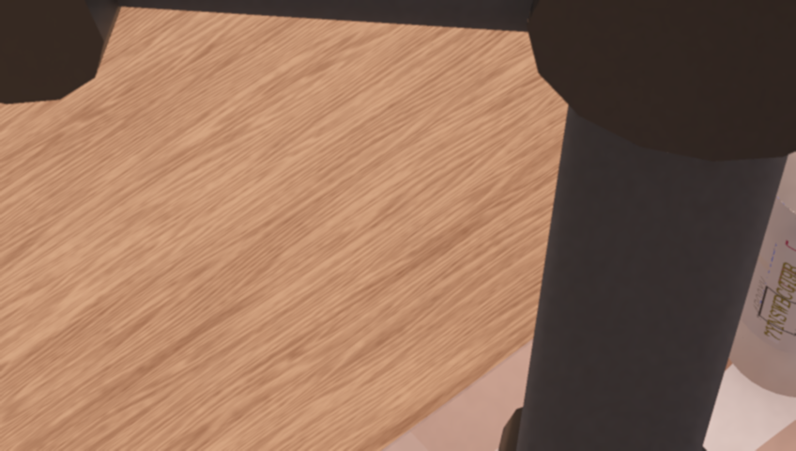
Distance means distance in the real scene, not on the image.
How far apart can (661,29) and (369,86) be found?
142.9cm

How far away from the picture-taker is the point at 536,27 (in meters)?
0.643

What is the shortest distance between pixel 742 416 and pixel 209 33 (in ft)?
3.329

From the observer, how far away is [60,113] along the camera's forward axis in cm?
203.8

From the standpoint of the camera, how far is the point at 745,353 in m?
1.157

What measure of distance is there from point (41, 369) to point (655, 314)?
3.892 feet

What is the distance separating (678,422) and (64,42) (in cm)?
26.8

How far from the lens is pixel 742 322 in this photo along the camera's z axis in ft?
3.750

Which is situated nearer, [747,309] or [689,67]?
[689,67]

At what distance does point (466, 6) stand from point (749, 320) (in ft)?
1.629

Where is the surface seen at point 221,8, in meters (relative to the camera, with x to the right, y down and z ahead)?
(-0.052, -0.064, 0.712)

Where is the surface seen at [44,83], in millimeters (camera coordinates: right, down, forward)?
(-109, -44, 743)

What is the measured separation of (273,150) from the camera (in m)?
2.020

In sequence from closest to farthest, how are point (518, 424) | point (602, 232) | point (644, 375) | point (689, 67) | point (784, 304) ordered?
point (689, 67), point (602, 232), point (644, 375), point (518, 424), point (784, 304)

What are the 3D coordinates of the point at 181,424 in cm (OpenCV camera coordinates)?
(-16.9, 15.5, 188.2)

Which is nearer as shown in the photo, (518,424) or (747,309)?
(518,424)

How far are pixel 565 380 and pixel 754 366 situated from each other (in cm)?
33.6

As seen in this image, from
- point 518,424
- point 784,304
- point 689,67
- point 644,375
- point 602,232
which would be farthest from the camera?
point 784,304

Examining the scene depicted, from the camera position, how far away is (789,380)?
1.152 m

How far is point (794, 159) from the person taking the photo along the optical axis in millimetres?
1018

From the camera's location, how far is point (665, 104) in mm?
659

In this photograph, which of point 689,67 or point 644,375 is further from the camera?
point 644,375

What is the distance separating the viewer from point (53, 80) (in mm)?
740
